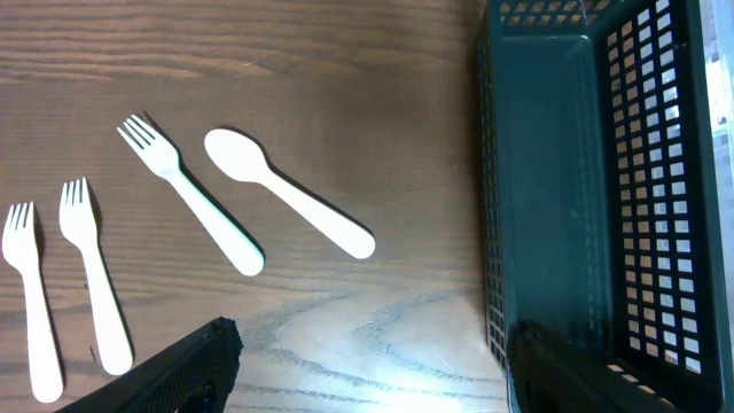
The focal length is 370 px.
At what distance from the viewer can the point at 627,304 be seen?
27.7 centimetres

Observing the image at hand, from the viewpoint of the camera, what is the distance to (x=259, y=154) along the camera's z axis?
0.303 meters

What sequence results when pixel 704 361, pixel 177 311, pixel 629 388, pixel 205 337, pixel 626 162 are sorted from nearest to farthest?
pixel 629 388
pixel 205 337
pixel 704 361
pixel 626 162
pixel 177 311

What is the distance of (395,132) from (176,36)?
20.3 centimetres

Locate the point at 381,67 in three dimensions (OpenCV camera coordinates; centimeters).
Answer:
(1.0, -11.7, 31.1)

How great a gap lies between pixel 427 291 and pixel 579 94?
0.205 m

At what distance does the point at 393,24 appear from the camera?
1.028 ft

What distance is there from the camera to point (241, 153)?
0.995ft

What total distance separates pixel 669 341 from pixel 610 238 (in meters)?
0.082

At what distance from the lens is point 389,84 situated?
310mm

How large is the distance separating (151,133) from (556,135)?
1.092 feet

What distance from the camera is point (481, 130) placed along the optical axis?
0.295 metres

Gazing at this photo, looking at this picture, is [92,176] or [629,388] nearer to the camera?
[629,388]

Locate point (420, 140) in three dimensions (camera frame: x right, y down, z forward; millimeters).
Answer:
(42, -55, 307)

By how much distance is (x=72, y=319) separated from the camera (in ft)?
0.976

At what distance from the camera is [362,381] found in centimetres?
29.5
